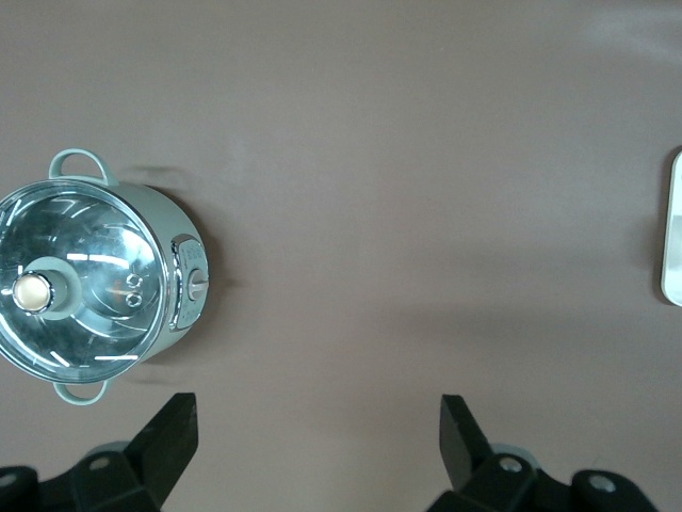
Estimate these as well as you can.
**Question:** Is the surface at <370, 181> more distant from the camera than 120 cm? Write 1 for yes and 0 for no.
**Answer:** 0

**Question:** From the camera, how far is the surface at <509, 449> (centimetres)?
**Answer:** 59.8 cm

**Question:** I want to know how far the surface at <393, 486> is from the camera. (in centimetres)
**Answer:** 61.3 cm

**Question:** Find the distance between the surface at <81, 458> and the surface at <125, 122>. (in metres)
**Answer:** 0.515 m

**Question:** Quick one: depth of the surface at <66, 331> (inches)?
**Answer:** 20.3 in

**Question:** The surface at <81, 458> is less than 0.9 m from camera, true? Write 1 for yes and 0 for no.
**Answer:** 1

